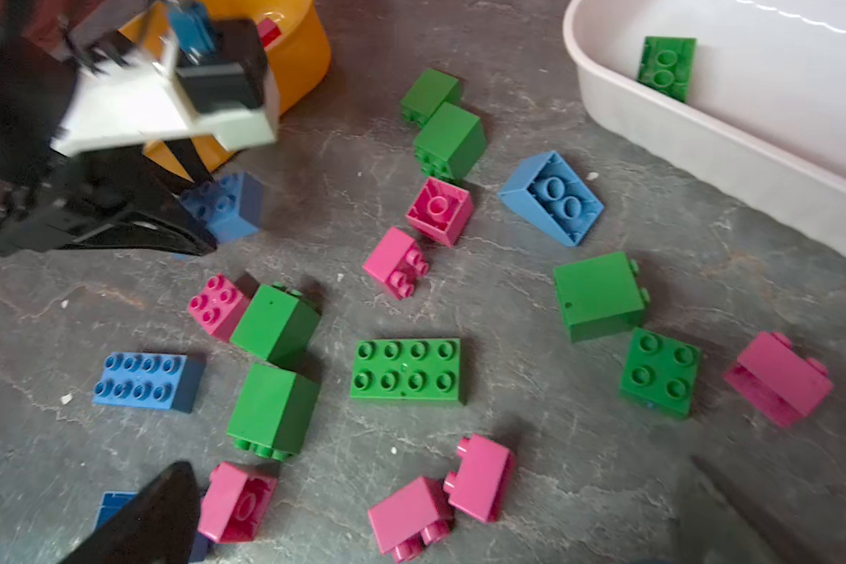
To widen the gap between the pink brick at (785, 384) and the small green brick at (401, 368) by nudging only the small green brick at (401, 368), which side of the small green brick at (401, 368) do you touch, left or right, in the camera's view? right
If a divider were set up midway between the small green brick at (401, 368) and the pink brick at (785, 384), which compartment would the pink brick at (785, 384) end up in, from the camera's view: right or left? right
